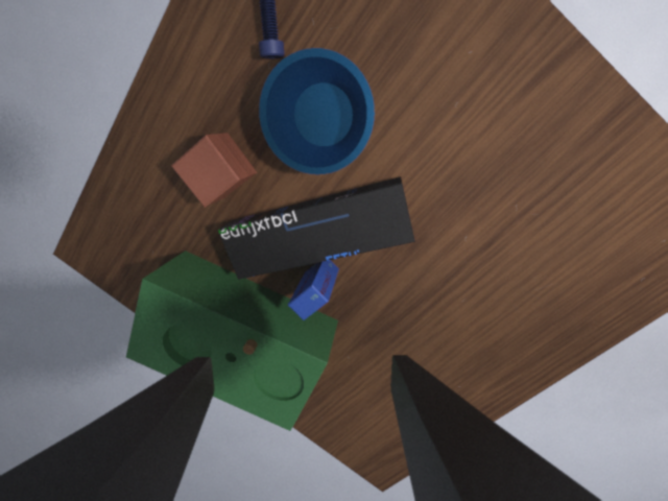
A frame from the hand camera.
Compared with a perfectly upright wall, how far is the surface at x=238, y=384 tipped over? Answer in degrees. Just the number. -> 90
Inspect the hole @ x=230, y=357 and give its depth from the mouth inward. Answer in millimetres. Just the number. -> 6
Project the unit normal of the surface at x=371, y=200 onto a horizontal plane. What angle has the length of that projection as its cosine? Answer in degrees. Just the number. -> 90
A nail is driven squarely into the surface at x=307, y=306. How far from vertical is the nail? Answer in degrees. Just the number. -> 0
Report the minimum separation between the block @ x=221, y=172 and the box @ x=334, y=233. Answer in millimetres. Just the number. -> 19
